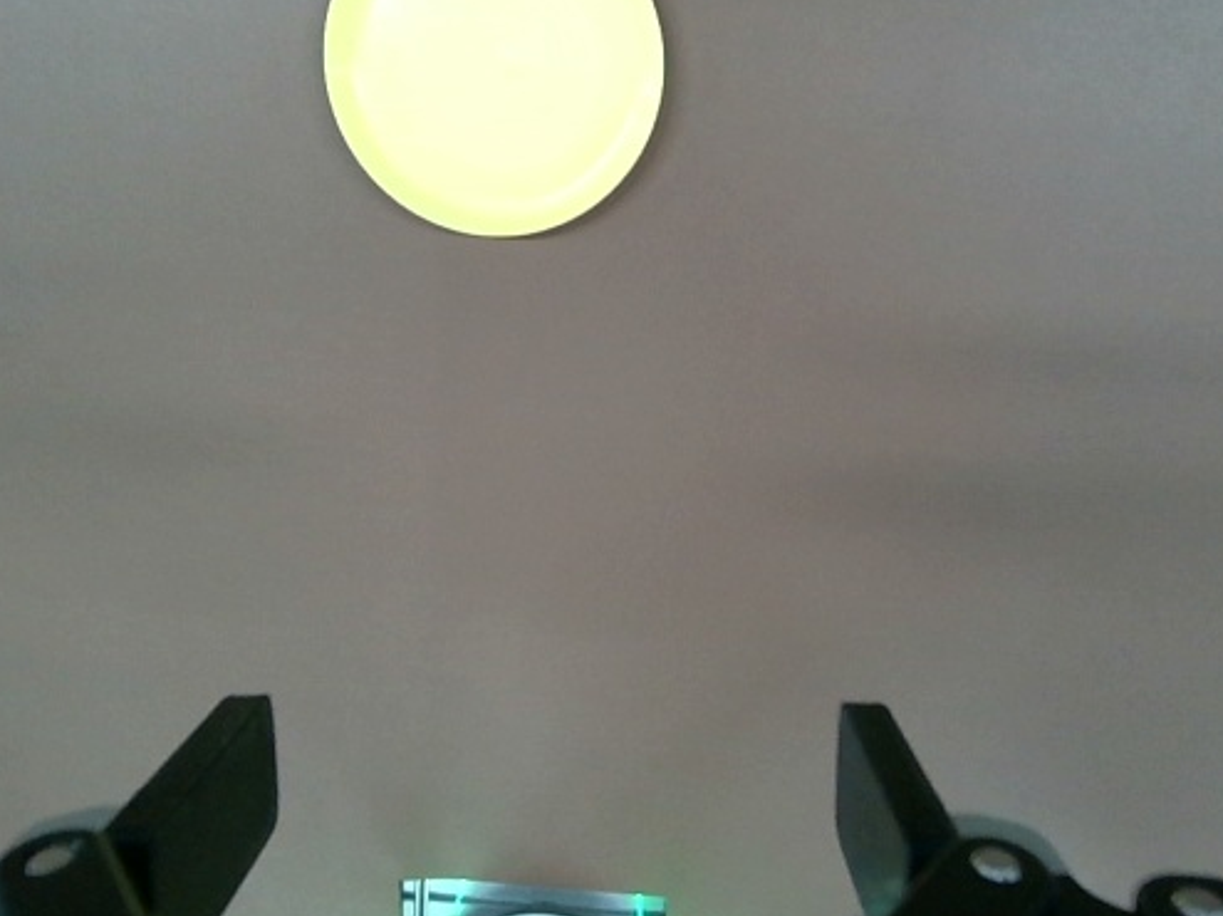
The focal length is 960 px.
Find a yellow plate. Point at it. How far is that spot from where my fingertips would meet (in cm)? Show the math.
Where the fingertips would meet: at (567, 726), depth ≈ 16.4 cm
Yellow plate: at (493, 33), depth ≈ 52.8 cm
Forward = object depth - fingertip depth = 52.8 - 16.4 = 36.4 cm
Right of the fingertips ≈ -6.4 cm
Down from the fingertips ≈ -25.0 cm
Straight-line distance = sqrt(forward^2 + right^2 + down^2) = sqrt(36.4^2 + (-6.4)^2 + (-25.0)^2) = 44.6 cm
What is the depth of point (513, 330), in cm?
58.1
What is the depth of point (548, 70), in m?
0.534
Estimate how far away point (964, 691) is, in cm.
64.5
